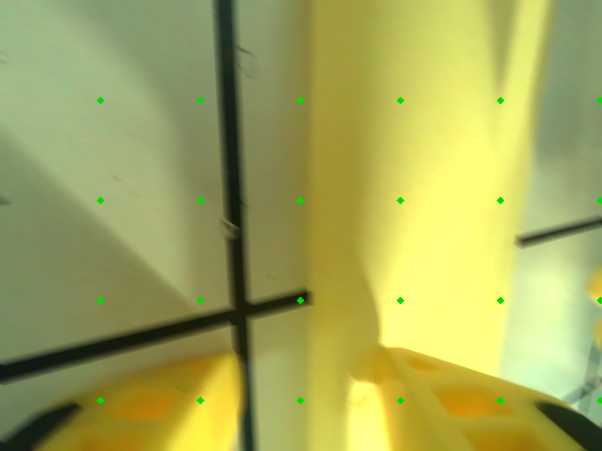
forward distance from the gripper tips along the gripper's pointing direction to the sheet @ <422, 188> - 2.8 cm
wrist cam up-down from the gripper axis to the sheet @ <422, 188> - 3.7 cm up
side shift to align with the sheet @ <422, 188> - 3.2 cm to the right
